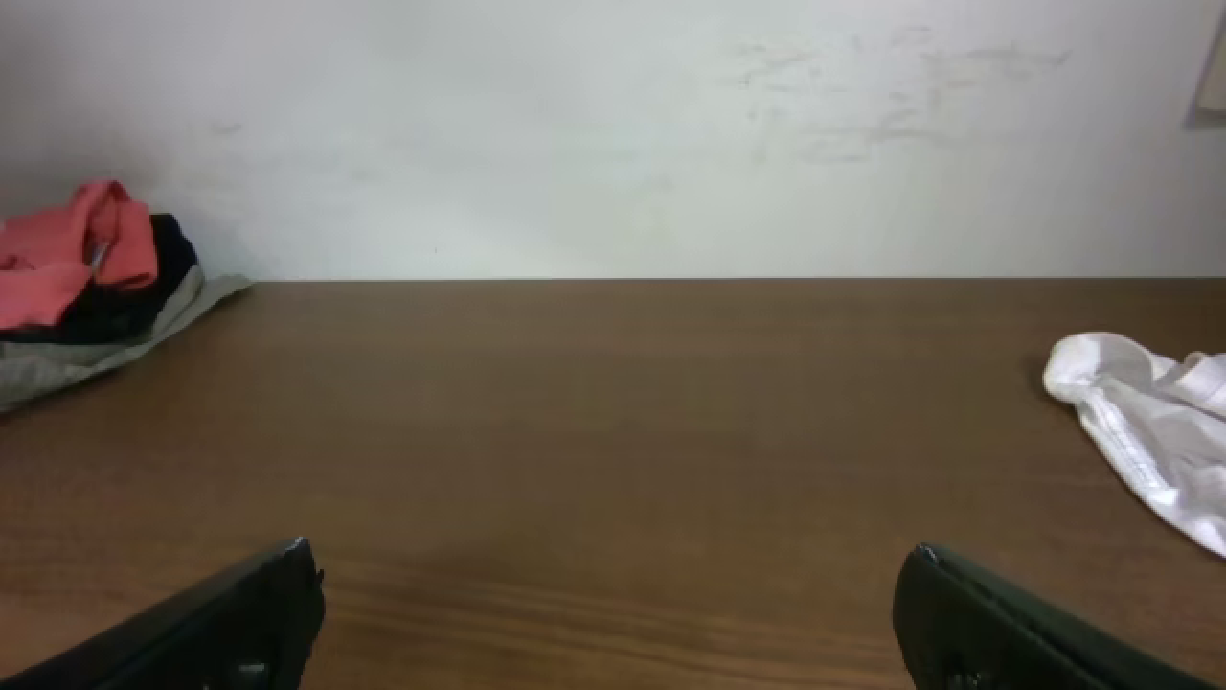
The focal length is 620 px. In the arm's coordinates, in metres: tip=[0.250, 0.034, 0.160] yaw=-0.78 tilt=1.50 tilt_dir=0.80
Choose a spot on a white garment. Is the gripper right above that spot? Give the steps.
White garment: at (1146, 399)
Spot straight below the gripper: below the image
Gap right in the image ~ 0.304 m
Gap up in the image ~ 0.240 m
Image right, in the arm's axes = (cos(yaw), sin(yaw)) = (cos(-0.78), sin(-0.78)) = (0.711, -0.703)
Image up, in the arm's axes = (-sin(yaw), cos(yaw)) = (0.703, 0.711)
Move = gap right * image right + gap up * image up = 0.304 * (0.711, -0.703) + 0.240 * (0.703, 0.711) = (0.385, -0.043) m
New position = tip + move = (0.250, 0.034) + (0.385, -0.043) = (0.635, -0.009) m
Distance to move = sqrt(0.385**2 + (-0.043)**2) = 0.387 m
Lined up (within 0.02 m)? 0.387 >= 0.02, so no
